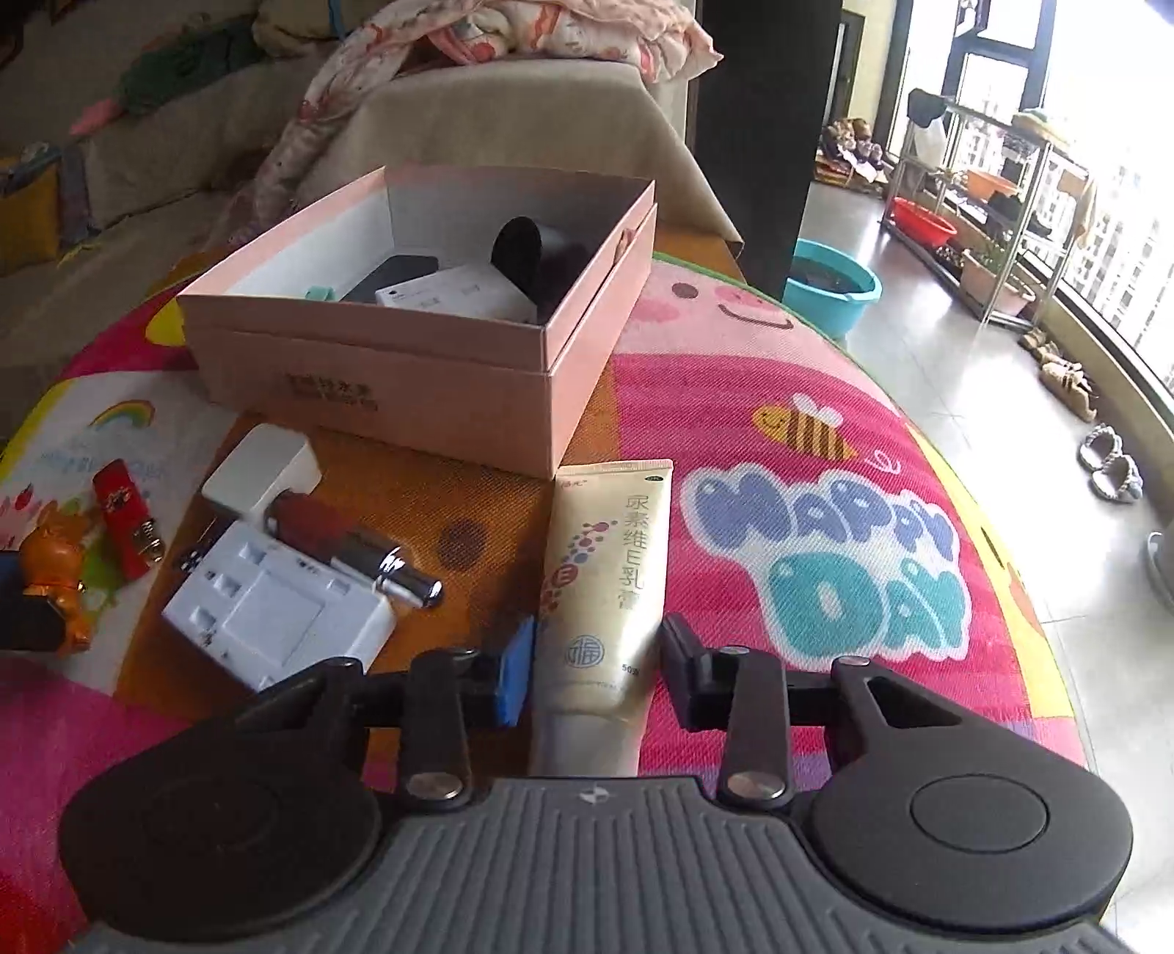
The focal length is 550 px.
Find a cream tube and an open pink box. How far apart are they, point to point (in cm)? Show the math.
Cream tube: at (606, 580), depth ≈ 13.9 cm
Open pink box: at (412, 368), depth ≈ 19.1 cm
Gap across the image ≈ 9.9 cm
Depth gap = 19.1 - 13.9 = 5.2 cm
Total distance = sqrt(gap across the image^2 + depth gap^2) = sqrt(9.9^2 + 5.2^2) = 11.2 cm
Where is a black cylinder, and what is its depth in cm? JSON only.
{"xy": [529, 254], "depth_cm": 27.3}
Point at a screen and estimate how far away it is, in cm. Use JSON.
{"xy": [272, 613], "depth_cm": 15.1}
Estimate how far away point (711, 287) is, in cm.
34.0
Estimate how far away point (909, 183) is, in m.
2.07
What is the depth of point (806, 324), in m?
0.34
